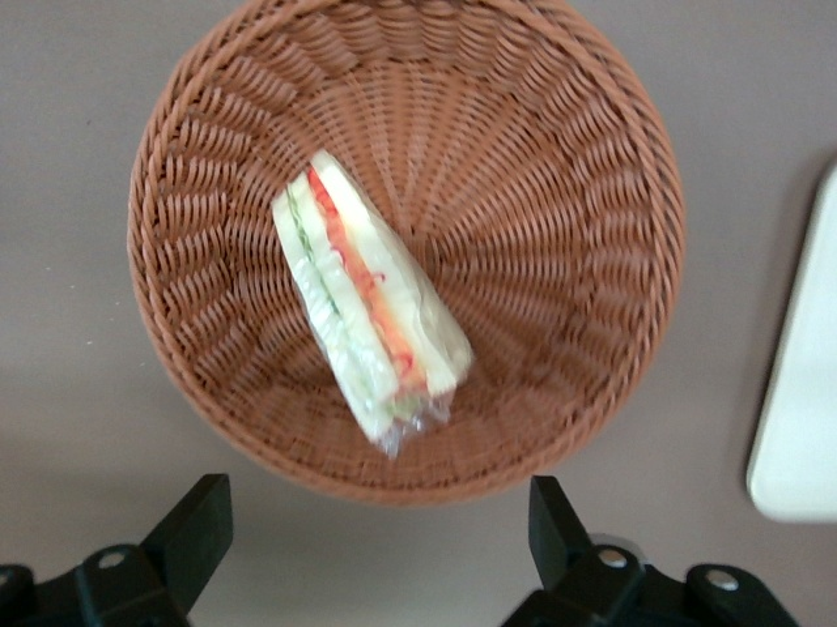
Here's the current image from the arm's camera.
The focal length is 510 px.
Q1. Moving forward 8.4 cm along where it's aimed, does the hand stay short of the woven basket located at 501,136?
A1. yes

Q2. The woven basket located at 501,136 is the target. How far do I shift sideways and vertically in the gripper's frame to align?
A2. The gripper should go 5.9 cm to the right and 13.5 cm up.

